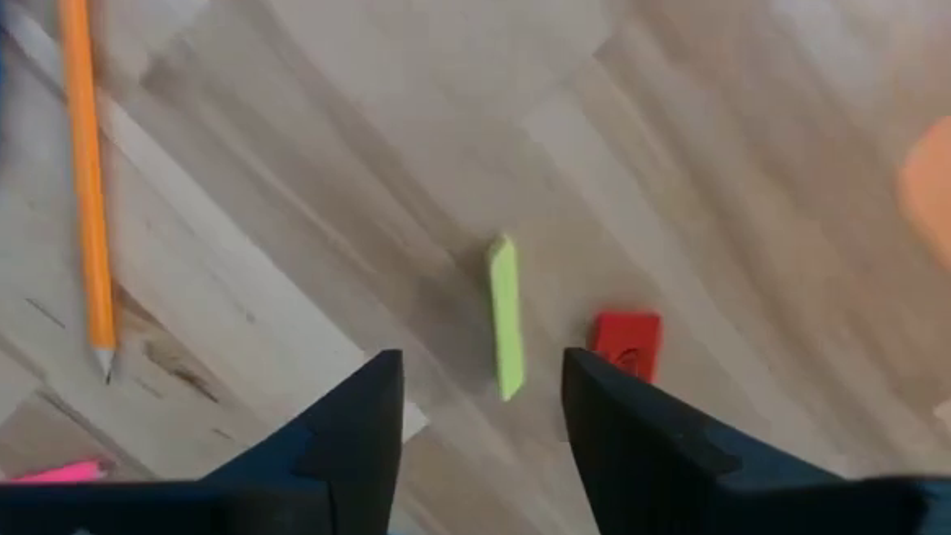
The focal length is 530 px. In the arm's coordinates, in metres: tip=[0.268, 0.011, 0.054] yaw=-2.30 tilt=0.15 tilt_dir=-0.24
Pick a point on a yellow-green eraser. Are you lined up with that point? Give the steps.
Yellow-green eraser: pixel (508, 317)
Spot straight below the gripper: (486, 295)
Error right in the picture ≈ 0.007 m
Error up in the picture ≈ -0.007 m
Picture right, in the arm's axes = (cos(yaw), sin(yaw)) = (cos(-2.30), sin(-2.30)) = (-0.666, -0.746)
Picture up, in the arm's axes = (-sin(yaw), cos(yaw)) = (0.746, -0.666)
Move = error right × picture right + error up × picture up = 0.007 × (-0.666, -0.746) + (-0.007) × (0.746, -0.666) = (-0.010, -0.001) m
New position = tip + move = (0.268, 0.011) + (-0.010, -0.001) = (0.258, 0.010) m
Length of the move = √((-0.010)² + (-0.001)²) = 0.010 m
Lined up (within 0.02 m)? 0.010 < 0.02, so yes
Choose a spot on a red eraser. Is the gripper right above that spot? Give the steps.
Red eraser: pixel (625, 343)
Spot straight below the gripper: (486, 295)
Error right in the picture ≈ 0.046 m
Error up in the picture ≈ -0.015 m
Picture right, in the arm's axes = (cos(yaw), sin(yaw)) = (cos(-2.30), sin(-2.30)) = (-0.666, -0.746)
Picture up, in the arm's axes = (-sin(yaw), cos(yaw)) = (0.746, -0.666)
Move = error right × picture right + error up × picture up = 0.046 × (-0.666, -0.746) + (-0.015) × (0.746, -0.666) = (-0.042, -0.024) m
New position = tip + move = (0.268, 0.011) + (-0.042, -0.024) = (0.226, -0.013) m
Length of the move = √((-0.042)² + (-0.024)²) = 0.048 m
Lined up (within 0.02 m)? 0.048 ≥ 0.02, so no
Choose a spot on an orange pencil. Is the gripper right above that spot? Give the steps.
Orange pencil: pixel (88, 172)
Spot straight below the gripper: (486, 295)
Error right in the picture ≈ -0.125 m
Error up in the picture ≈ 0.039 m
Picture right, in the arm's axes = (cos(yaw), sin(yaw)) = (cos(-2.30), sin(-2.30)) = (-0.666, -0.746)
Picture up, in the arm's axes = (-sin(yaw), cos(yaw)) = (0.746, -0.666)
Move = error right × picture right + error up × picture up = -0.125 × (-0.666, -0.746) + 0.039 × (0.746, -0.666) = (0.112, 0.067) m
New position = tip + move = (0.268, 0.011) + (0.112, 0.067) = (0.380, 0.078) m
Length of the move = √(0.112² + 0.067²) = 0.131 m
Lined up (within 0.02 m)? 0.131 ≥ 0.02, so no
